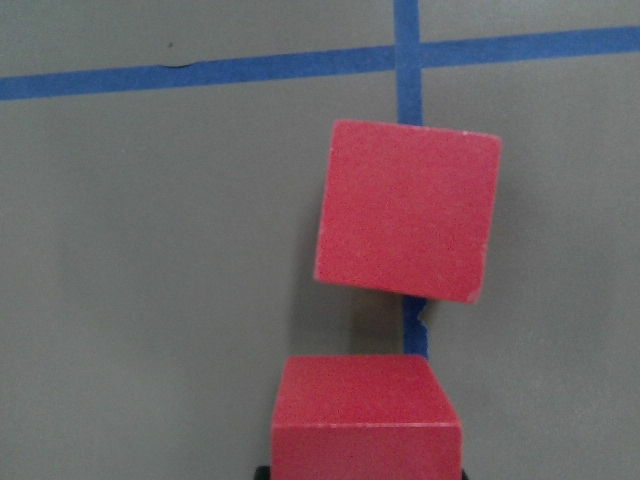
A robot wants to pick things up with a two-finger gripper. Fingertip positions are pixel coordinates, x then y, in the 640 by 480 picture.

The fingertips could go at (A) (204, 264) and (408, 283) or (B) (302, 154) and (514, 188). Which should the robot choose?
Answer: B

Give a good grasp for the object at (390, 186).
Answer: [[299, 198], [502, 225]]

